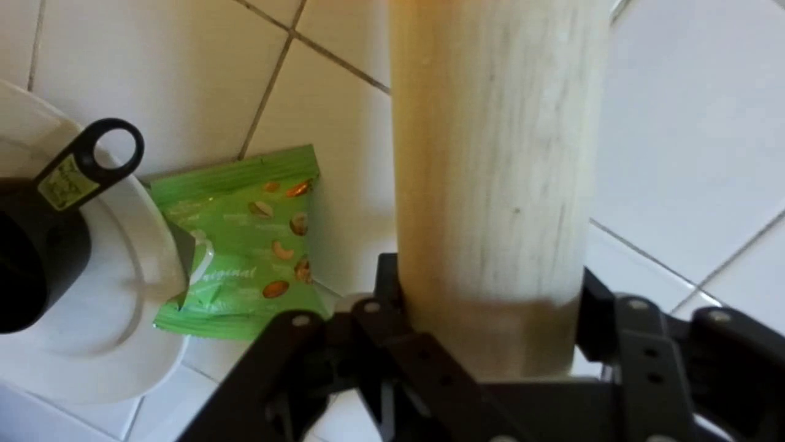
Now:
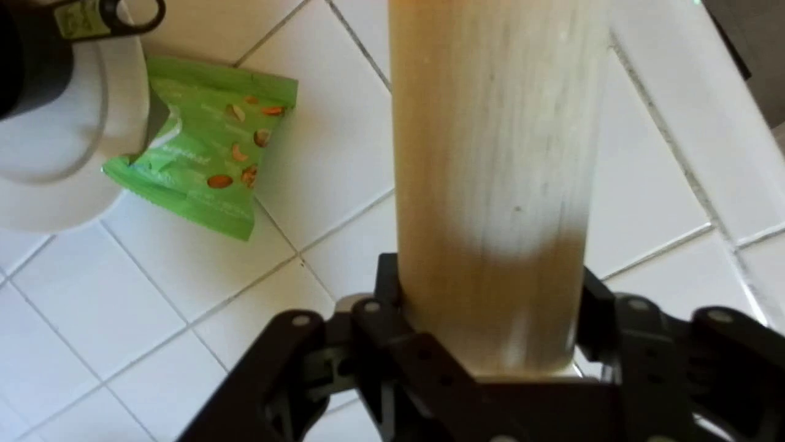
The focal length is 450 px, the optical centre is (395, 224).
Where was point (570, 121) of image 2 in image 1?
moved
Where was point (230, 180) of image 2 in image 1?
[286, 284]
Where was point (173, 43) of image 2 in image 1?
[170, 159]
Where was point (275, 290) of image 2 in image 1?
hidden
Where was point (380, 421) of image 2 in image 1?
on the gripper
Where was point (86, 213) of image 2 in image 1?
[161, 366]
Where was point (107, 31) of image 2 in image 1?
[96, 186]
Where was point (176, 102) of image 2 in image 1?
[197, 225]
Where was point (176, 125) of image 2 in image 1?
[207, 249]
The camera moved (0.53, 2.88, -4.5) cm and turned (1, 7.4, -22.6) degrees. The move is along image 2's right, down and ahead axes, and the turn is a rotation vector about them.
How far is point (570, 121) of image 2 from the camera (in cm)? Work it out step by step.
Match in image 1: it moved, so can't triangulate
Depth ≈ 10.9 cm
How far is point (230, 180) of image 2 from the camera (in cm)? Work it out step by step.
Match in image 1: (286, 284)
Lens distortion: small
Without the rotation = (286, 284) rotated by (-1, -7.4, 22.6) degrees = (206, 234)
Shift in y = 234 - 180 = 54 px
Pixels from centre = 234 - 224 = 10 px
Depth = (focal length * move down - pixels from centre * move ahead) / shift = (450 * 2.88 - 10 * (-4.5)) / 54 = (1296 - (-45)) / 54 = 1341 / 54 = 24.8 cm
